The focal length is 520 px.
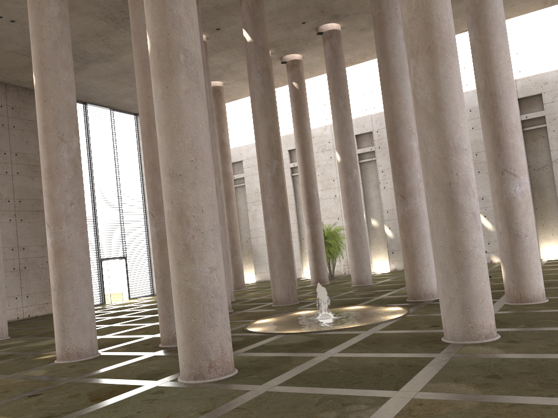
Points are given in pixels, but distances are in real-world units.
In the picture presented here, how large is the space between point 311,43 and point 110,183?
13115mm

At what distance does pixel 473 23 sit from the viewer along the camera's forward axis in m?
11.7

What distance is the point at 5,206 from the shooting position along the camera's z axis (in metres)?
22.6

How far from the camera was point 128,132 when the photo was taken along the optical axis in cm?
2982

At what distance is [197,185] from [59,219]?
437cm

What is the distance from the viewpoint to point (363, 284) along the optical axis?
66.5 ft

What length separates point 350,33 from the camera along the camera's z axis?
2222 cm

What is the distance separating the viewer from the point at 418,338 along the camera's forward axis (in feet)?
28.7

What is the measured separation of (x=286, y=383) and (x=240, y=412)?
3.75 ft

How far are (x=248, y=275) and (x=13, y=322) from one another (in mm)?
13557

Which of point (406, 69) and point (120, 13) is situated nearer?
point (406, 69)

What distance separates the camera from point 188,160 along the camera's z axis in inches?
300

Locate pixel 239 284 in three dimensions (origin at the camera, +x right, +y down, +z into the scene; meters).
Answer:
(-1.92, 3.72, 25.63)

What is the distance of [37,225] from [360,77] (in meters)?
17.6

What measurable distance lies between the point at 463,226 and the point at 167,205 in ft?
14.7

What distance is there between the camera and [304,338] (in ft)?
32.8

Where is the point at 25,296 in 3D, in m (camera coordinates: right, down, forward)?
(-11.07, 3.82, 22.81)

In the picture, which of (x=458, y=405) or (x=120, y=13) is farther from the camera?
(x=120, y=13)

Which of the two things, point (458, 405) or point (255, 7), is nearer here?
point (458, 405)

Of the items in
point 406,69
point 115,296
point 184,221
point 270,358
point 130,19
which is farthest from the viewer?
point 115,296

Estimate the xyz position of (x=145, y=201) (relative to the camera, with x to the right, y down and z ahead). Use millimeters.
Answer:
(-7647, -453, 29990)

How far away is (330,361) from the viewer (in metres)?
7.76

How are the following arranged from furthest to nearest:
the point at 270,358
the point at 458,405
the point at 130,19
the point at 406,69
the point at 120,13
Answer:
the point at 120,13
the point at 406,69
the point at 130,19
the point at 270,358
the point at 458,405
